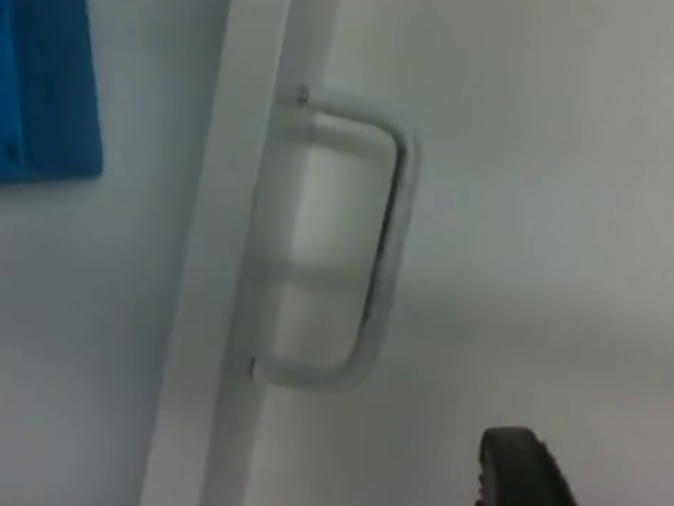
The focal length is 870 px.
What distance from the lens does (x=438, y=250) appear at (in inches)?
8.97

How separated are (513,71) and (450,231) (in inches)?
1.70

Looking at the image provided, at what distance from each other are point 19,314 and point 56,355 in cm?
1.6

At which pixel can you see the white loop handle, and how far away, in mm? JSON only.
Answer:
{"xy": [393, 244], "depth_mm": 230}

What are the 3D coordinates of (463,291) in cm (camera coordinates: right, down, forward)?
(3.3, 1.0, 22.7)

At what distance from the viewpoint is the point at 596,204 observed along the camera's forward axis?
0.221 metres

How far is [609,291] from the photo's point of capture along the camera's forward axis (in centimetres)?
22.1

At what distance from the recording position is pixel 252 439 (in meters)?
0.236

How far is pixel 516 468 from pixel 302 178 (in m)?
0.142

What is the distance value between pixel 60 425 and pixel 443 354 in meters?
0.111

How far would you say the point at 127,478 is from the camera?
0.244 m

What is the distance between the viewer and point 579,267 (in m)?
0.222

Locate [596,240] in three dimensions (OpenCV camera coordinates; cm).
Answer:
(6.4, -0.3, 22.1)

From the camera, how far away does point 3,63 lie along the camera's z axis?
184 millimetres

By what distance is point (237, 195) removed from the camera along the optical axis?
0.189 meters
